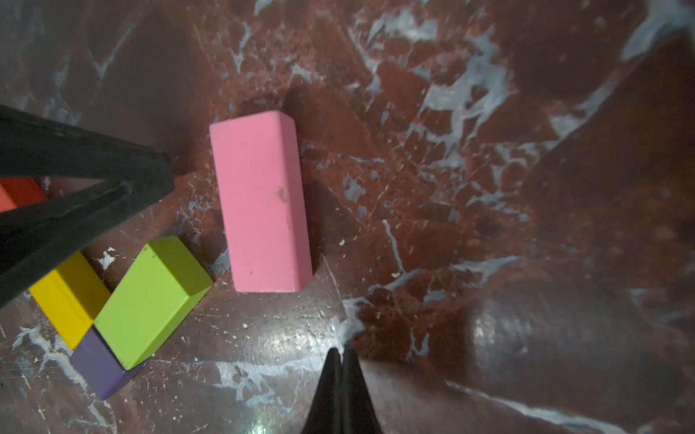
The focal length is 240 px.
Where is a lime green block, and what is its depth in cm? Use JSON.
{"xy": [165, 282], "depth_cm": 10.7}
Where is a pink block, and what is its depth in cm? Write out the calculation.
Pixel: (254, 142)
Endpoints: (222, 210), (303, 198)
Size in pixels = √((303 - 222)² + (210 - 198)²) = 82 px
True size ≈ 3.1 cm
Depth = focal length × true size / size in pixels = 240 × 3.1 / 82 = 9.1 cm
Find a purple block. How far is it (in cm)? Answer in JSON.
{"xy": [95, 362], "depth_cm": 12.7}
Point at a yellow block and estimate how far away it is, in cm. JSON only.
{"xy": [71, 294], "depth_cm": 12.6}
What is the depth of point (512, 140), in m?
0.08
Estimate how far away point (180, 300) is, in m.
0.11
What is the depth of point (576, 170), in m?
0.07
